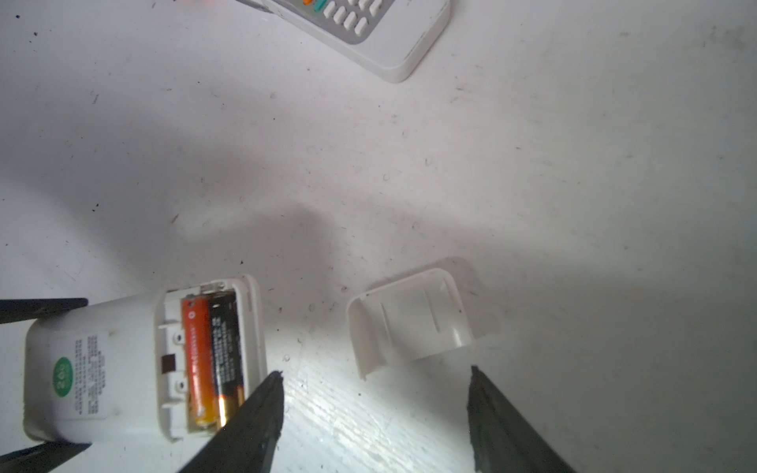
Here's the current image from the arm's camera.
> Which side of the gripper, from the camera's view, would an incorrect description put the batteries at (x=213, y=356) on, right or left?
right
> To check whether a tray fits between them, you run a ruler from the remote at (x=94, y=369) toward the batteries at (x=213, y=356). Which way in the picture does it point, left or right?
right
